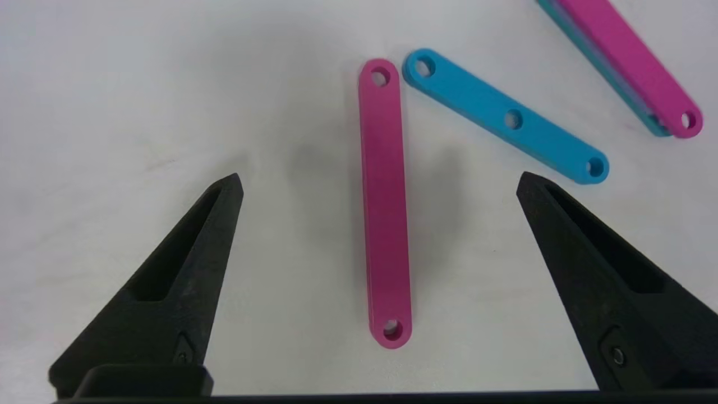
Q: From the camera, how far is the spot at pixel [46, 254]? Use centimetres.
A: 14.1 cm.
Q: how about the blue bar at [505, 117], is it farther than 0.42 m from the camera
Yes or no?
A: No.
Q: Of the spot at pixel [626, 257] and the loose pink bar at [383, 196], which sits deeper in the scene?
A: The loose pink bar at [383, 196].
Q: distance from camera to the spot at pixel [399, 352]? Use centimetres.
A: 16.5 cm.
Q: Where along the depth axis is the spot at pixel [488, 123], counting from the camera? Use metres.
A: 0.173 m.
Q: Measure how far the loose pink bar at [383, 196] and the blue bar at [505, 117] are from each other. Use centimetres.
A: 7.5 cm.
